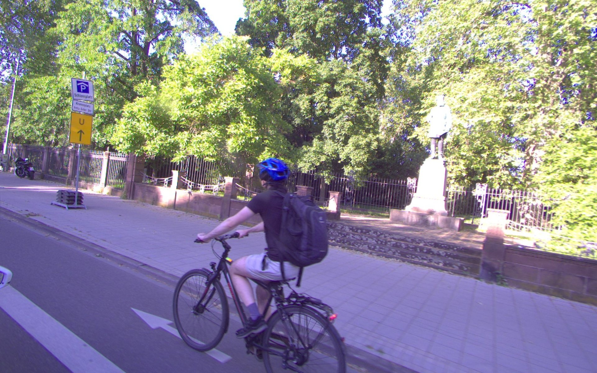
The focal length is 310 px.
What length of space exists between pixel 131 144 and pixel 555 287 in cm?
1311

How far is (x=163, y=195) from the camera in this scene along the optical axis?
495 inches

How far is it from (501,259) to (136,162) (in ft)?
45.3

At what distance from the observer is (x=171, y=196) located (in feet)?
39.9

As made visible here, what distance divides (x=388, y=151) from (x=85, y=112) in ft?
173

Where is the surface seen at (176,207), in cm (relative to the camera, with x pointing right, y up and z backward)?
(-482, -47, -1204)

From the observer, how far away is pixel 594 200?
24.9ft

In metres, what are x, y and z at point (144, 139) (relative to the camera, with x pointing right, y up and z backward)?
(-6.08, 2.09, -11.97)

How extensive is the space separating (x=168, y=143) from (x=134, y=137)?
1.35m

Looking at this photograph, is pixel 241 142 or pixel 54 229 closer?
pixel 54 229

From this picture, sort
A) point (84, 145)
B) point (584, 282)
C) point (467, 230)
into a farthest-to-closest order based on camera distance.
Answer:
point (467, 230), point (84, 145), point (584, 282)

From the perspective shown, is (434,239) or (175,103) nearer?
(434,239)

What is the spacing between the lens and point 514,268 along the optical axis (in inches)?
246

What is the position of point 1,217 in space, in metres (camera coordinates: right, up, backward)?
(-7.58, -0.55, -7.79)

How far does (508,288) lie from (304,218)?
5.91 m

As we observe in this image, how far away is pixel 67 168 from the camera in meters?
17.5

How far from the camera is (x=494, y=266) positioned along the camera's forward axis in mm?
6373

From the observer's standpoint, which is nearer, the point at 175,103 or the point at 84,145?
the point at 84,145

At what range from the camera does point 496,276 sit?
20.8ft

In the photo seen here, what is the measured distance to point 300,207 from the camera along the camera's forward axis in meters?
2.19

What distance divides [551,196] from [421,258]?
5.67 meters

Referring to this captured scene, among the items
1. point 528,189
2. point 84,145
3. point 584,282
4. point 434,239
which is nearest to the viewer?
point 584,282

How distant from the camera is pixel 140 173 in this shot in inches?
543
